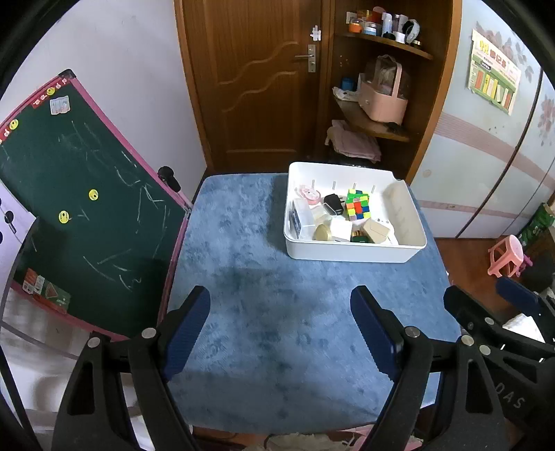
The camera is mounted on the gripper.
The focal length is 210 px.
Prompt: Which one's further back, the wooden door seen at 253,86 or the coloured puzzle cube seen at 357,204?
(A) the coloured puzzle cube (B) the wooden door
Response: (B) the wooden door

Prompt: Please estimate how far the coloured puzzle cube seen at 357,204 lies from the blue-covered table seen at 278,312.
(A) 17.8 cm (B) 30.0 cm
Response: (B) 30.0 cm

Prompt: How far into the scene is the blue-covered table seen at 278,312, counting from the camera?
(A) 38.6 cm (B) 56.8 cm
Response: (A) 38.6 cm

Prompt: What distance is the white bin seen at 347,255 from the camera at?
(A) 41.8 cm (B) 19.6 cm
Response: (A) 41.8 cm

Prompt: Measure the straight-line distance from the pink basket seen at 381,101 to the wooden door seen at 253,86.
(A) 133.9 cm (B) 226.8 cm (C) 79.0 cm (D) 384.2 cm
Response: (C) 79.0 cm

